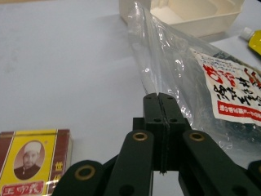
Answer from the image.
Q1. By how much does the camera's distance to the surface at (43,41) exceed its distance to the small yellow-and-brown box located at (28,167) (centimetres)? Tell me briefly.
A1. Estimated 13.7 cm.

Q2. Range to the cream divided container located at (194,14) (centimetres)? Answer in a sentence.
A2. I'd say 35.6 cm.

Q3. I wonder if the surface at (175,154) is further away from the camera than the surface at (2,47).
A3. No

Q4. I need to know which is nearer the camera, the surface at (108,113) or the surface at (81,10). Tell me briefly.
A4. Going with the surface at (108,113).

Q5. Guess how far the surface at (59,24) is from the lens. [centimetres] Tell me briefly.
A5. About 31.8 cm from the camera.

Q6. How far from the camera would you say the surface at (38,107) is (centimetres)? Answer in a sentence.
A6. The depth is 21.0 cm.

